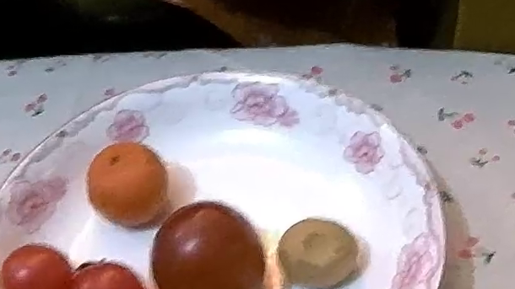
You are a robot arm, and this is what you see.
| the tangerine seen at (127,182) measured width (cm) | 3.6 |
| the cherry-print cloth seen at (513,161) distance from lens (cm) | 26.8 |
| estimated depth of the tangerine seen at (127,182) (cm) | 25.6 |
| camera-to-red tomatoes seen at (36,279) distance (cm) | 22.5 |
| point-to-point distance the red tomatoes seen at (36,279)–the tangerine seen at (127,182) (cm) | 5.6 |
